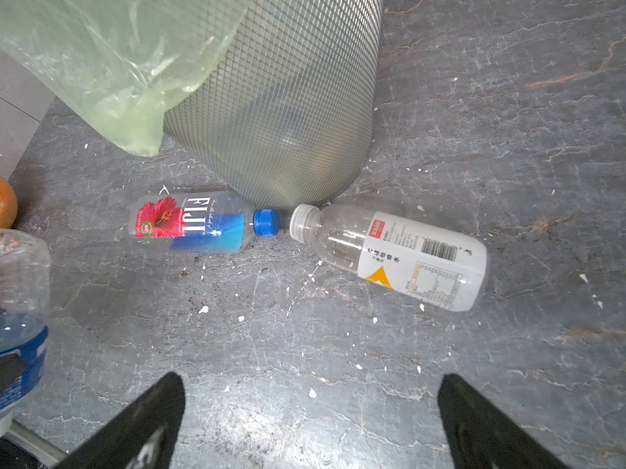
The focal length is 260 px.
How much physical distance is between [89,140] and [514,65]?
662 millimetres

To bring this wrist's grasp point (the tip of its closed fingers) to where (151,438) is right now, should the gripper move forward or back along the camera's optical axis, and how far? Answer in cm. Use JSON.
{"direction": "back", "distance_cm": 1.8}

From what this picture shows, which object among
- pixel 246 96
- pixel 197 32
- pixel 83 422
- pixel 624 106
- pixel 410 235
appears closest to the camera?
pixel 197 32

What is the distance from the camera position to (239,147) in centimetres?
19.8

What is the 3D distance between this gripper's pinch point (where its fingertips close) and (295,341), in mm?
210

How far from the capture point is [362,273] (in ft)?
0.84

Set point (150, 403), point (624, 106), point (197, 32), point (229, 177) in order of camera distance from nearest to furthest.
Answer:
point (150, 403) < point (197, 32) < point (229, 177) < point (624, 106)

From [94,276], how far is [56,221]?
0.13 metres

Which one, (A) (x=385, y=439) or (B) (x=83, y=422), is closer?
(A) (x=385, y=439)

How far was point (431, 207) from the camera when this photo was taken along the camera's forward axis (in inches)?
11.98

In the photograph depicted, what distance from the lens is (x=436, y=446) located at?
0.24m

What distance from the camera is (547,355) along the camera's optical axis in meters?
0.24

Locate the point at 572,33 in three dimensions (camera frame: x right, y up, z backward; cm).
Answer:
(32.6, 23.6, -32.6)

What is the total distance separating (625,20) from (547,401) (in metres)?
0.42

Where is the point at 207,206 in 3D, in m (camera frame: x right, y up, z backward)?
(-0.116, 0.029, -0.291)

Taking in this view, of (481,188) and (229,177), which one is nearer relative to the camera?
(229,177)

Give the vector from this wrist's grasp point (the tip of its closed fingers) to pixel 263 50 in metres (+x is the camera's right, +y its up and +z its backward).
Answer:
(-0.027, 0.139, -0.040)

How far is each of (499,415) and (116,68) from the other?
187 mm

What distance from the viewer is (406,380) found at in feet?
0.86

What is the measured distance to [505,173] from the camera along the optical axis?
296 millimetres

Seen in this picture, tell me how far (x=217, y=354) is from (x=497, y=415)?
0.30m

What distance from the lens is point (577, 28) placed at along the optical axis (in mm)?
325

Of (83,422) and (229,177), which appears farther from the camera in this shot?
(83,422)

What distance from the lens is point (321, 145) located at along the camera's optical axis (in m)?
0.23

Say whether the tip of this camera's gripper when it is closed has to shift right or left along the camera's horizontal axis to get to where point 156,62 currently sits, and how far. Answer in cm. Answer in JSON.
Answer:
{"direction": "left", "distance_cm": 7.0}

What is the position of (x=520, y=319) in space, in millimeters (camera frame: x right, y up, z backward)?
(205, -78, -256)

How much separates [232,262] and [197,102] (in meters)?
0.22
